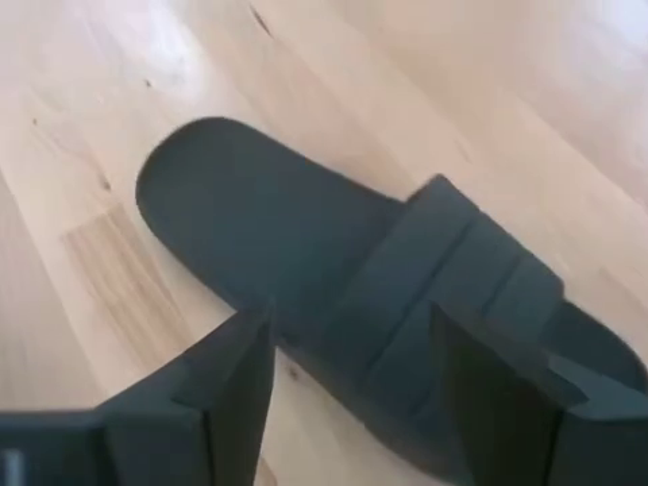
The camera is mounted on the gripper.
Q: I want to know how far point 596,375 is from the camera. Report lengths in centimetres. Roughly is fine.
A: 7
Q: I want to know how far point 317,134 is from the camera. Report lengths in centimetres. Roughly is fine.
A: 25
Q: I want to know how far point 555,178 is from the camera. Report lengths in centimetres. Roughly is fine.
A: 25
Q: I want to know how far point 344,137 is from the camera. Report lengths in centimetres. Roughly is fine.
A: 25
